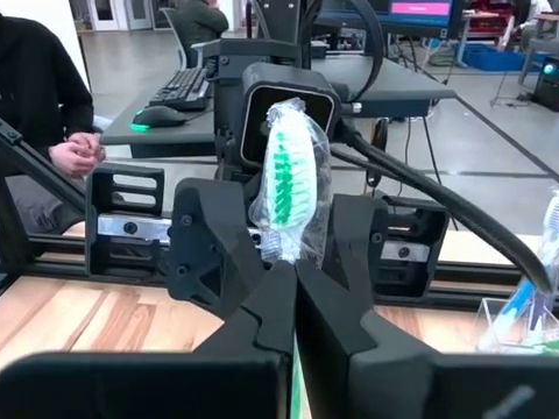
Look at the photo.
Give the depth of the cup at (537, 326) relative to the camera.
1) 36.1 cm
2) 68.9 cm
1
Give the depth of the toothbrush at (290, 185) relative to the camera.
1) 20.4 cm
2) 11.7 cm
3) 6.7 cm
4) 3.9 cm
2
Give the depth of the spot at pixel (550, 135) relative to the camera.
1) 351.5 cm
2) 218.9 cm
1
